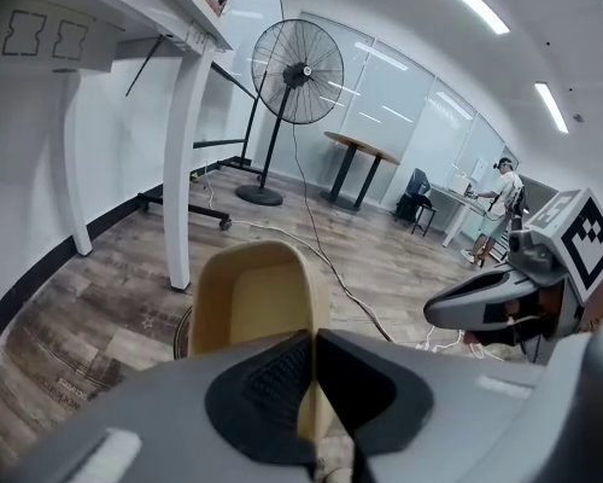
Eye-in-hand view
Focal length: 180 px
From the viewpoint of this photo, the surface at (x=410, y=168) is 2.64 meters away.
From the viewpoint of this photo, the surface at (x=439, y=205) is 2.94 meters away.
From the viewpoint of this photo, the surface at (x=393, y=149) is 2.49 meters away.
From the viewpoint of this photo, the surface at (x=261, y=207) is 1.39 meters away.
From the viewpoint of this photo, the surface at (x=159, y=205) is 0.97 meters away.
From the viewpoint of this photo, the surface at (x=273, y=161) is 2.58 meters away.
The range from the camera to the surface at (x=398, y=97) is 2.08 meters.
